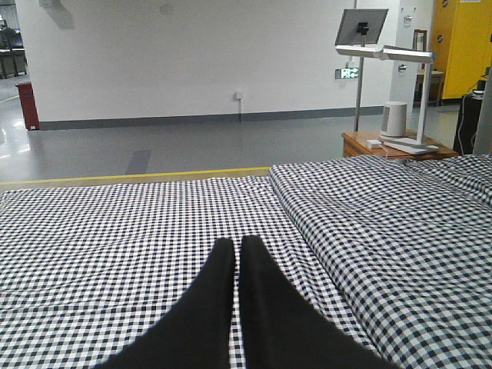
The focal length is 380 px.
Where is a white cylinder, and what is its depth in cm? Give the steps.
Location: (393, 127)
Endpoints: (392, 136), (394, 101)
Apparent size = √((394 − 392)² + (136 − 101)²) = 35 px
Actual size ≈ 17.8 cm
Depth = focal length × actual size / apparent size = 380 × 17.8 / 35 = 193.3 cm
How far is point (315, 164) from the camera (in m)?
1.439
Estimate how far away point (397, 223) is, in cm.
97.8
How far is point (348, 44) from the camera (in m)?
2.250
